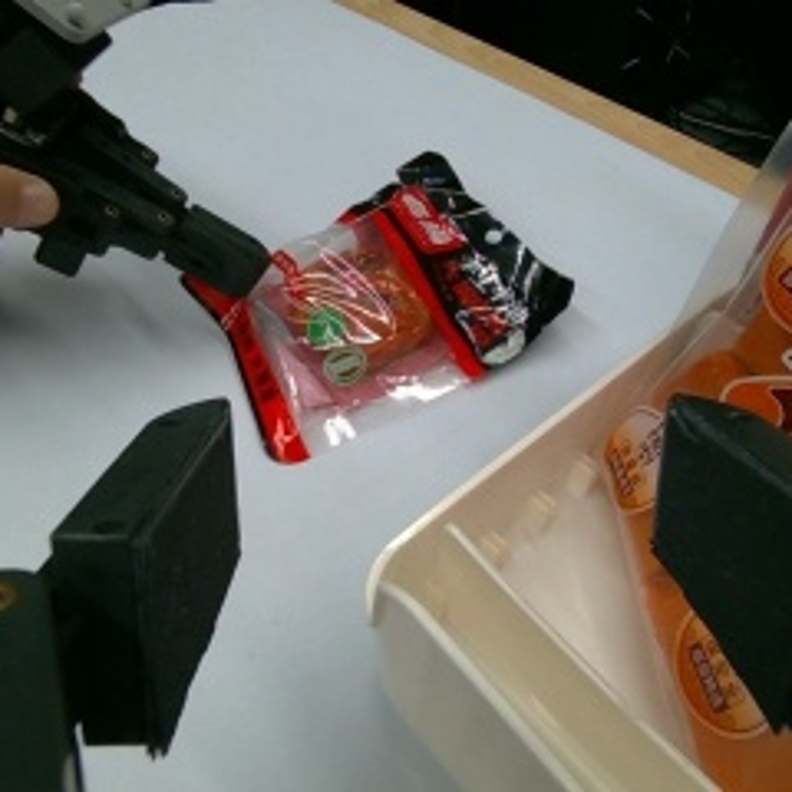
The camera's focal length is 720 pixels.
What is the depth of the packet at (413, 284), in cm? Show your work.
Physical span ≈ 14.1 cm
Endpoints: (242, 374), (512, 234)
Span in the image = √((512 − 242)² + (374 − 234)²) = 304 px
Depth = focal length × physical span / span in the image = 720 × 14.1 / 304 = 33.4 cm
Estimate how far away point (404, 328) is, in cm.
31.1
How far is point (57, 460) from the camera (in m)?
0.280
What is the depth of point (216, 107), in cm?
46.7
